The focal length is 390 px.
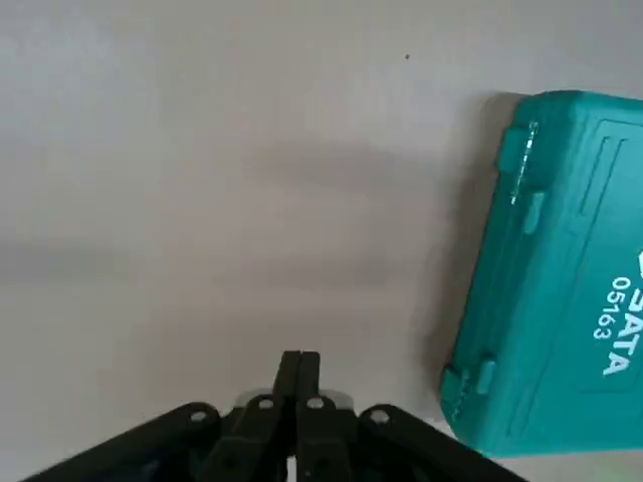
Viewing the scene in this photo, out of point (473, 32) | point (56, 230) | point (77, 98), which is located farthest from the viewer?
point (473, 32)

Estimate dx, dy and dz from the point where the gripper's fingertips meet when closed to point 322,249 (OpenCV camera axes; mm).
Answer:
(7, -48, 182)

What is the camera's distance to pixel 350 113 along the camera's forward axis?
307 mm

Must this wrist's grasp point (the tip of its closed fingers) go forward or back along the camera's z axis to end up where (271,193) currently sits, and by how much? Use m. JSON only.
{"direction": "forward", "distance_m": 0.157}

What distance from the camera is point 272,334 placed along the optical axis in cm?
35.3

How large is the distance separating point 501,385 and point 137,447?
0.341 m

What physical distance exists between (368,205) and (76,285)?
0.242 m

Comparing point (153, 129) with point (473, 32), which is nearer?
point (153, 129)

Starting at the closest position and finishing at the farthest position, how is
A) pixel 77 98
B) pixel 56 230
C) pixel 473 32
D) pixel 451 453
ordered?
pixel 451 453 < pixel 77 98 < pixel 56 230 < pixel 473 32

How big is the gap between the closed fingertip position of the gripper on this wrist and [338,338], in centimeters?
22.0

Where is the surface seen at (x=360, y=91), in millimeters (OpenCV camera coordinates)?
(29, -121, 303)

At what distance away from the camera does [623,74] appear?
357 mm

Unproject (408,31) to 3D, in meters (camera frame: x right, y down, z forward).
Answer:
(0.066, -0.166, 0.298)

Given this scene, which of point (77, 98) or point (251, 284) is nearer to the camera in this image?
point (77, 98)

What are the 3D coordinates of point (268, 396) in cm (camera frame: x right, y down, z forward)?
(-1.6, 4.4, 11.4)

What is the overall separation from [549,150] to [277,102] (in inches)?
8.39

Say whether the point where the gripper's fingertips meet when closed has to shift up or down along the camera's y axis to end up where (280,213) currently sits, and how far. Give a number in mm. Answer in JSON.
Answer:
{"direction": "up", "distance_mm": 78}

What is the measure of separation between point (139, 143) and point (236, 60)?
0.092 meters

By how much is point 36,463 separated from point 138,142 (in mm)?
300

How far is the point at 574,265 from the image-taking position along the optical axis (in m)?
0.318

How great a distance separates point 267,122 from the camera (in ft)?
0.967

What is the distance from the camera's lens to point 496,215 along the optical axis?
1.155ft

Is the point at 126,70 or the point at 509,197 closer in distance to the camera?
the point at 126,70

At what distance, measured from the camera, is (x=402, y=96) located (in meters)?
0.313

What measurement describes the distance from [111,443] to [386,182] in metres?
0.281

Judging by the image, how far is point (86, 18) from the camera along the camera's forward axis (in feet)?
0.821

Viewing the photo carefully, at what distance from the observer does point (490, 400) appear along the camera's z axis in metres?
0.357
